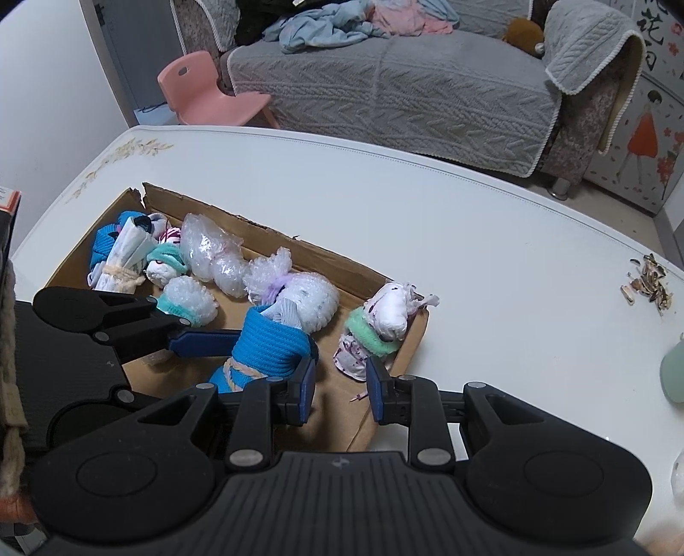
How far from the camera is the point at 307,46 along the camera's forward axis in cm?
80.3

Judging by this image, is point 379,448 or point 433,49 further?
point 433,49

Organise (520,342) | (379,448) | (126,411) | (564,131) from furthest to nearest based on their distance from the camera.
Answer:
(564,131) > (520,342) > (379,448) > (126,411)

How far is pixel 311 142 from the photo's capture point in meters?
0.353

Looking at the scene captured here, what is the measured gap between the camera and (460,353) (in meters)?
0.211

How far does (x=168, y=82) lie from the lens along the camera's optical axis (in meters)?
0.733

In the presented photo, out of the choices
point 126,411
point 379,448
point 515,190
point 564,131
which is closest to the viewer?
point 126,411

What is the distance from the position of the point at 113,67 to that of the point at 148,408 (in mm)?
1554

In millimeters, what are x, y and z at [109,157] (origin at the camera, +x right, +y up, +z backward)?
(-408, 242, -415)

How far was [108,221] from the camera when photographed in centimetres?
25.3

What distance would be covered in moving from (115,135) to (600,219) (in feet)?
6.528

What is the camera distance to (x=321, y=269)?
219mm

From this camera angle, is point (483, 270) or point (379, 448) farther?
point (483, 270)

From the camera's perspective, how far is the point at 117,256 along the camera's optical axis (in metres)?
0.212

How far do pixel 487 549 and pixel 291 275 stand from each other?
0.187 meters

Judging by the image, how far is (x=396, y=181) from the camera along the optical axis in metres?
0.306

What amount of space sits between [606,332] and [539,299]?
77 mm

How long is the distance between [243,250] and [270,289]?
0.066 meters

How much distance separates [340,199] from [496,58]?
90.0 cm

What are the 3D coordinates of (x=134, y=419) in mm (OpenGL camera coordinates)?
(-51, -31, -62)

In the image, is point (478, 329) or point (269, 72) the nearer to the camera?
point (478, 329)

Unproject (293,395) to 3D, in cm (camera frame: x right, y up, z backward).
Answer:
(-1.5, -3.2, -9.7)

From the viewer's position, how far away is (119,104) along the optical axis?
959 mm
